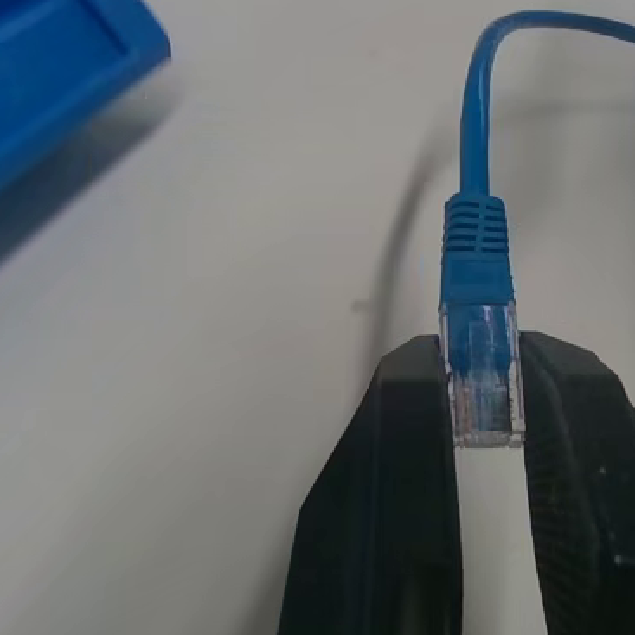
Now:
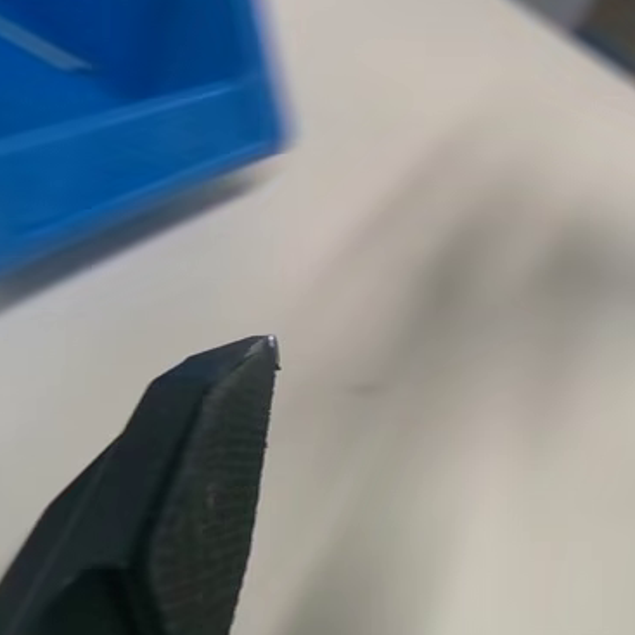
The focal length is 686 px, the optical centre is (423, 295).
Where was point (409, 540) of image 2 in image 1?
hidden
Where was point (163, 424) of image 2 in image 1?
on the gripper
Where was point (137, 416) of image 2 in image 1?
on the gripper
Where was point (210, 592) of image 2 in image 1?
on the gripper
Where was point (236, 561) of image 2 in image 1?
on the gripper
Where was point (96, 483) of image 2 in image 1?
on the gripper
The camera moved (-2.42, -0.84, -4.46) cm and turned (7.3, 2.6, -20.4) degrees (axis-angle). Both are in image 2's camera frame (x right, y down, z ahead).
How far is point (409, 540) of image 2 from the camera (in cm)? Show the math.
Match in image 1: hidden, so can't triangulate
Depth ≈ 17.4 cm
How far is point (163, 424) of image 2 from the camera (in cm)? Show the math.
Match in image 1: it moves with the camera, so can't triangulate
Depth ≈ 7.1 cm
